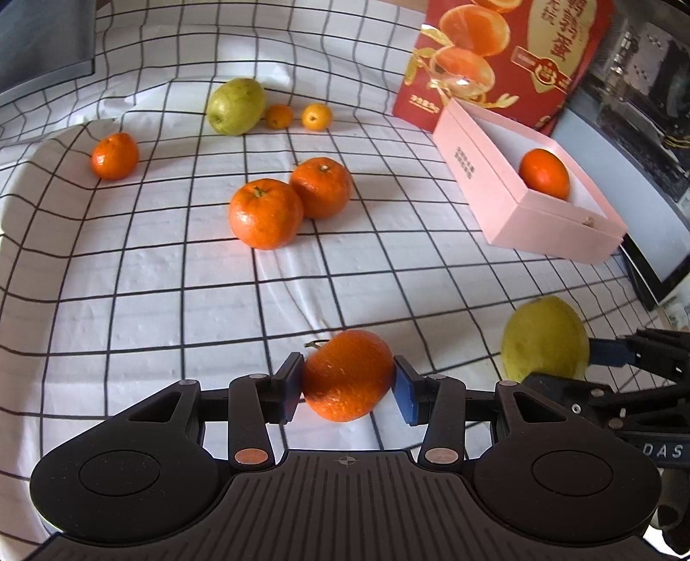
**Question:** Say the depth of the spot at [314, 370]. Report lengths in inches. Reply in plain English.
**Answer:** The depth of the spot at [314, 370] is 5.0in.

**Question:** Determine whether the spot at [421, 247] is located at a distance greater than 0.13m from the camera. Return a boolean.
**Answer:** True

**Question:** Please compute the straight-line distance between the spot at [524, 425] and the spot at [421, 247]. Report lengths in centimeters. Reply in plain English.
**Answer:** Taking depth into account, the spot at [524, 425] and the spot at [421, 247] are 19.9cm apart.

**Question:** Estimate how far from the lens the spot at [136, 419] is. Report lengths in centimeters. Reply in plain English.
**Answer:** Relative to the camera, the spot at [136, 419] sits at a depth of 6.7cm.

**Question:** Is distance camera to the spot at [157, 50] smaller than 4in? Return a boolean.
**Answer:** False

